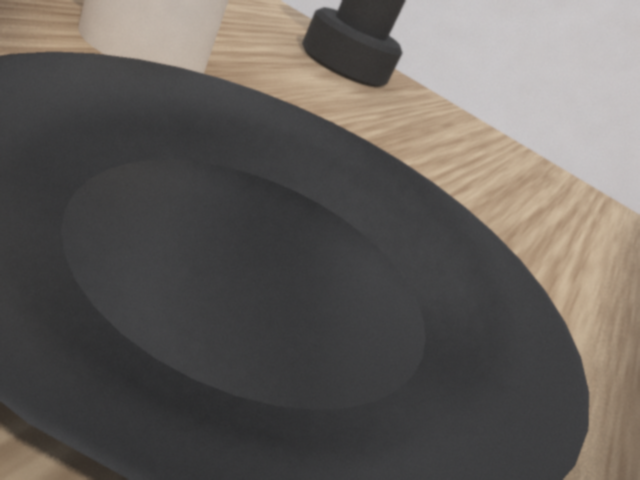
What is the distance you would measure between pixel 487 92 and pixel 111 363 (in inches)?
99.80

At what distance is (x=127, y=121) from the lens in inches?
9.47

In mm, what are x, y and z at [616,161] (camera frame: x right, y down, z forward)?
(1232, -326, 2519)

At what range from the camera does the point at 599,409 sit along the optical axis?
0.761 ft

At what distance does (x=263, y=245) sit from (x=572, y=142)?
2.56 m

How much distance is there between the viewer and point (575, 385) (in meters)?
0.19

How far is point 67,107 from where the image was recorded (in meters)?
0.22

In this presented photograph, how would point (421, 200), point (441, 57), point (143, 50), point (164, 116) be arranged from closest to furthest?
point (164, 116) < point (421, 200) < point (143, 50) < point (441, 57)

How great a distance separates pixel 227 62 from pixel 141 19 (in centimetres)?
9.1

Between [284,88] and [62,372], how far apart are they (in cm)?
30.3

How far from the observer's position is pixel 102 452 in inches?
4.08

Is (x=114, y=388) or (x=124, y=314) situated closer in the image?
(x=114, y=388)

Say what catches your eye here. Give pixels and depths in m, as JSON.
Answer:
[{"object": "plate", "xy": [259, 292], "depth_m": 0.196}]

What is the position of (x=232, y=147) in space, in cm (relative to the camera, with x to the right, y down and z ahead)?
(-3.9, -4.1, 26.8)

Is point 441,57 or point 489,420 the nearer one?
point 489,420

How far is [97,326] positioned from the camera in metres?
0.15

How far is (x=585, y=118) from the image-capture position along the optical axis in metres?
2.46

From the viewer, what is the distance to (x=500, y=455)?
0.16 m
